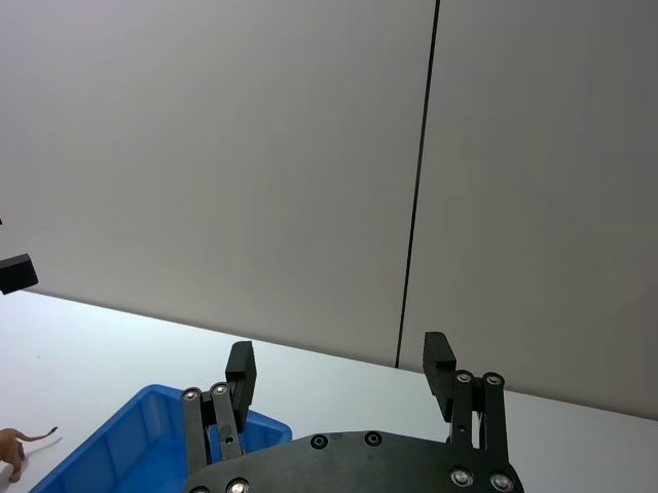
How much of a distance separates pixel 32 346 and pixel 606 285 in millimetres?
788

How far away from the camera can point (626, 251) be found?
44.2cm

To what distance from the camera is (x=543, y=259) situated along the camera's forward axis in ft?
1.554

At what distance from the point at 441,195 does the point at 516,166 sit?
0.087 metres

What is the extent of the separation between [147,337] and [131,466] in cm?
24.3

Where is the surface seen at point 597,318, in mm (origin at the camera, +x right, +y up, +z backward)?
(323, -86, -480)

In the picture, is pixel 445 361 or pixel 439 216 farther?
pixel 439 216

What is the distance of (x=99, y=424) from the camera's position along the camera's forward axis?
0.486 m

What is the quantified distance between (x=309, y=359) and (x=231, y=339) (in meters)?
0.133

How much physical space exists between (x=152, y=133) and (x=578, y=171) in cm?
53.8

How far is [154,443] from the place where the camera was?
1.483 feet

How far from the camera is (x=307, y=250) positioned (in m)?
0.565

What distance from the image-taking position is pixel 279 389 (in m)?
0.543

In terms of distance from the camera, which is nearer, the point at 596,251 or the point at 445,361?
the point at 445,361

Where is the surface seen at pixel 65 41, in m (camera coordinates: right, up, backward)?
(-0.362, 0.284, -0.554)

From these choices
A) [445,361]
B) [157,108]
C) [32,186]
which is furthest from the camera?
[32,186]

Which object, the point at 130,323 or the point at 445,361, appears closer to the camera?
the point at 445,361

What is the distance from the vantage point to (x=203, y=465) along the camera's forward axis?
113mm

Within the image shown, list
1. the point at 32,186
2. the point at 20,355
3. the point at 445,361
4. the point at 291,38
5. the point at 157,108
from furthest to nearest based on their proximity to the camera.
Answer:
the point at 32,186, the point at 20,355, the point at 157,108, the point at 291,38, the point at 445,361

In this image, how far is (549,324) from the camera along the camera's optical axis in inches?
19.73

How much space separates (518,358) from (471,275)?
0.135 metres

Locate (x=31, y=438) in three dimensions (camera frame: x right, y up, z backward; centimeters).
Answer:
(-34.5, -22.3, -46.8)

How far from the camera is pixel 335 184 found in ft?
1.698
